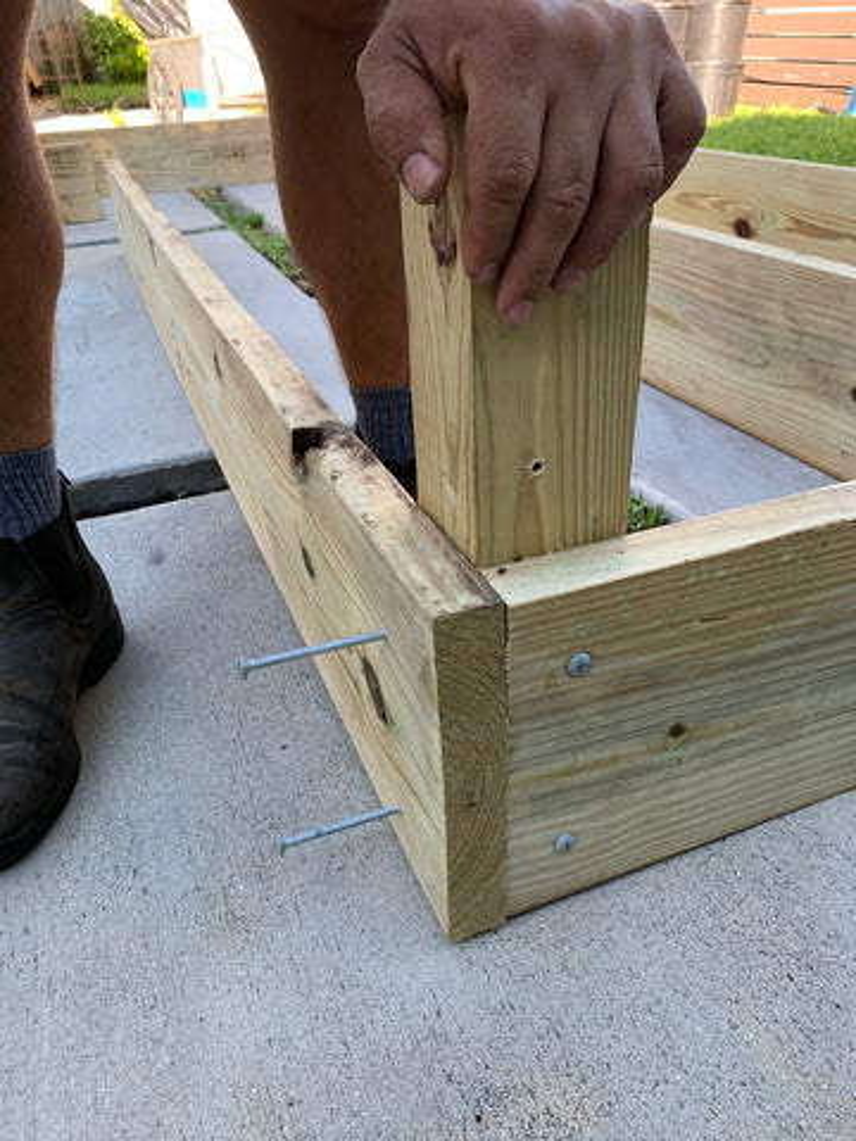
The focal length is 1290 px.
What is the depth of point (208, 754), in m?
0.91
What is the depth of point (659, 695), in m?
0.71
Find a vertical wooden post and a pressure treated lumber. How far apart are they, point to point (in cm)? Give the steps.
Vertical wooden post: pixel (521, 395), depth ≈ 62.6 cm
Pressure treated lumber: pixel (350, 574), depth ≈ 74.6 cm
Offset in the image plane ≈ 12.5 cm
Depth offset = 74.6 - 62.6 = 12.0 cm
Total distance = sqrt(offset in the image plane^2 + depth offset^2) = sqrt(12.5^2 + 12.0^2) = 17.3 cm
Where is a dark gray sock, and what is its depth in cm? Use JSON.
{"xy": [386, 421], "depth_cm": 104.8}
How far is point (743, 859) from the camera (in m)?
0.79
